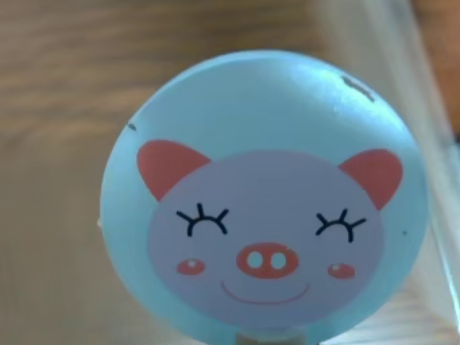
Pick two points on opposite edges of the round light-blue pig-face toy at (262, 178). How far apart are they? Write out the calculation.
Real span ≈ 4.8 cm
Endpoints: (256, 51), (270, 338)
Span in pixels = sqrt((270 - 256)^2 + (338 - 51)^2) = 287 px
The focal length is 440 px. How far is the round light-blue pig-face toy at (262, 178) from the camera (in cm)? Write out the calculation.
Depth = focal length * real span / span in pixels = 440 * 4.8 / 287 = 7.4 cm
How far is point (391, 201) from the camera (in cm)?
7.0
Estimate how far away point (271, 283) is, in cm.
7.4
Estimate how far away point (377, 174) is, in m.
0.07
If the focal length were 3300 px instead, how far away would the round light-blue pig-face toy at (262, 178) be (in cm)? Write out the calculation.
Depth = focal length * real span / span in pixels = 3300 * 4.8 / 287 = 55.2 cm
